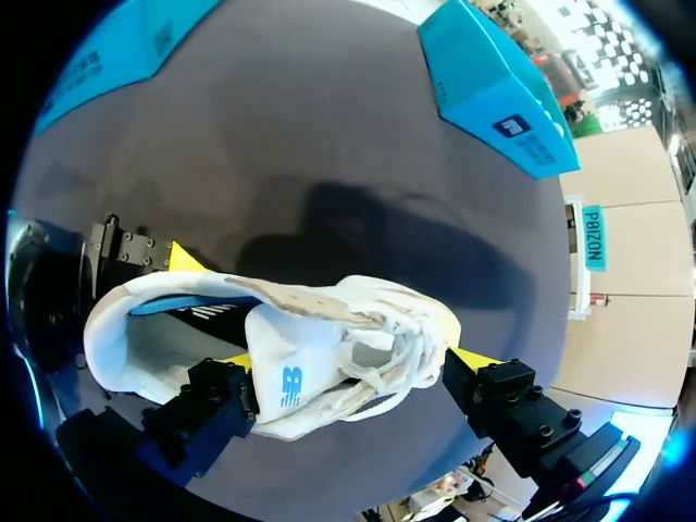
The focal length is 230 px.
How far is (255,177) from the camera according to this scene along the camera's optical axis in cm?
17.7

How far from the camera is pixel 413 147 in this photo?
252 millimetres

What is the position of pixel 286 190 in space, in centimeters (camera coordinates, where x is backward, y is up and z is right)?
(-19.0, 6.9, -6.9)

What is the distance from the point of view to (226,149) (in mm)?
163

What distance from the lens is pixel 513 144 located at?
306 millimetres

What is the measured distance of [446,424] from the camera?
0.28 m

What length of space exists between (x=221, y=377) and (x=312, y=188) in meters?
0.18

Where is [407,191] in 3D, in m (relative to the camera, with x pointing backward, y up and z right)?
(-0.246, 0.085, 0.050)

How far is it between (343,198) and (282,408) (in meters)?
0.18

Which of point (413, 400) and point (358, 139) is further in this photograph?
point (413, 400)

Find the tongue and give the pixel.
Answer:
(289,353)

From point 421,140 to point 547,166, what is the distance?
0.35 metres

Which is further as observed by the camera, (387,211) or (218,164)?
(387,211)

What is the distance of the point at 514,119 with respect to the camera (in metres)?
0.23

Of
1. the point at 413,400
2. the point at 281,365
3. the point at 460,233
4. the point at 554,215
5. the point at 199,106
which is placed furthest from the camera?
the point at 554,215

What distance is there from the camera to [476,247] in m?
0.30

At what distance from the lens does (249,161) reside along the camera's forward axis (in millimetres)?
174

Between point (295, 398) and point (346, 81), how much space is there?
1.041ft
